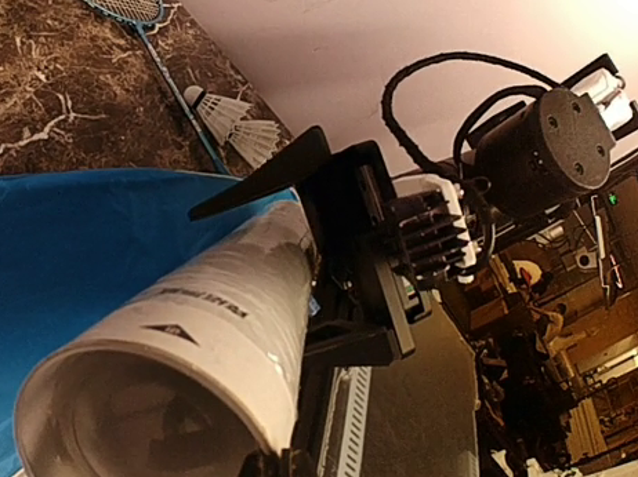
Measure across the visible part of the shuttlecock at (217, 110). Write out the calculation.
True size ~ 7.3 cm
Endpoints: (188, 88), (235, 124)
Size in the image = sqrt((235 - 188)**2 + (124 - 88)**2) = 59 px
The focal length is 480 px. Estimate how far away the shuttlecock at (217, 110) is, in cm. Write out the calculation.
Depth = focal length * true size / size in the image = 480 * 7.3 / 59 = 59.4 cm
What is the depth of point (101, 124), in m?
0.42
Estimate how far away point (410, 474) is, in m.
0.53
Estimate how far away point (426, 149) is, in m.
0.80
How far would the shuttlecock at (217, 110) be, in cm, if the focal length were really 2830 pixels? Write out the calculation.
Depth = focal length * true size / size in the image = 2830 * 7.3 / 59 = 350.2 cm
